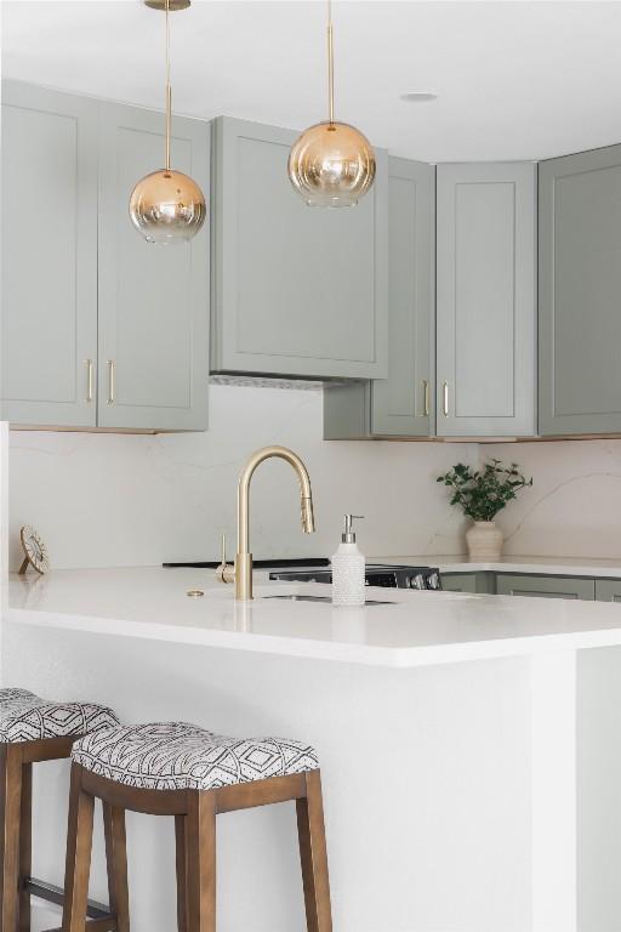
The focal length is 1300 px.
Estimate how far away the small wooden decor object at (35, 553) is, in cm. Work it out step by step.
Opposite edges: (26, 525), (25, 575)
Physical size ≈ 15.0 cm
Size in the image = √((26 - 25)² + (575 - 525)²) = 50 px
Distance = focal length · physical size / size in the image = 1300 · 15.0 / 50 = 390.0 cm
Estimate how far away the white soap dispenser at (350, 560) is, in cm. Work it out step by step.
Opposite edges: (348, 514), (347, 606)
Physical size ≈ 19.8 cm
Size in the image = √((348 - 347)² + (606 - 514)²) = 92 px
Distance = focal length · physical size / size in the image = 1300 · 19.8 / 92 = 279.8 cm
